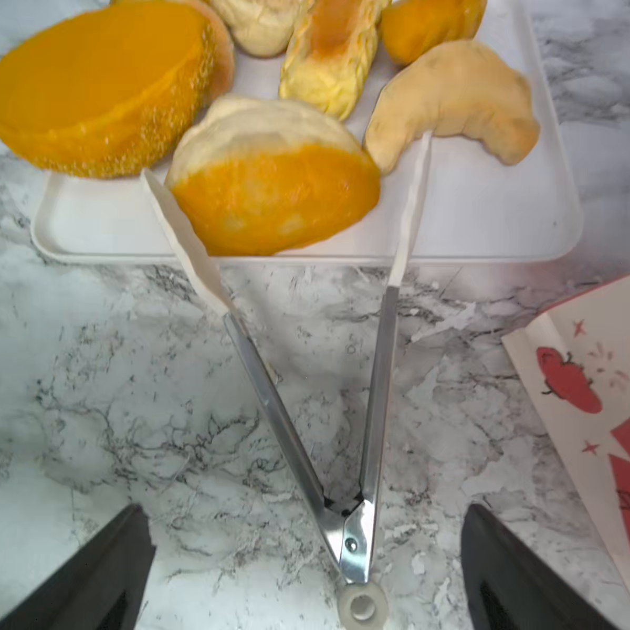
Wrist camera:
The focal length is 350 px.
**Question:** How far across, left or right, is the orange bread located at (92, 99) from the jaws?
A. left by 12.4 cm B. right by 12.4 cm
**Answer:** A

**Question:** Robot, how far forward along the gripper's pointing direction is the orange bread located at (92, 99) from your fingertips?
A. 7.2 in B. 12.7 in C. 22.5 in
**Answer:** A

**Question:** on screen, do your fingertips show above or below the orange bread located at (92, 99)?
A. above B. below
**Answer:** B

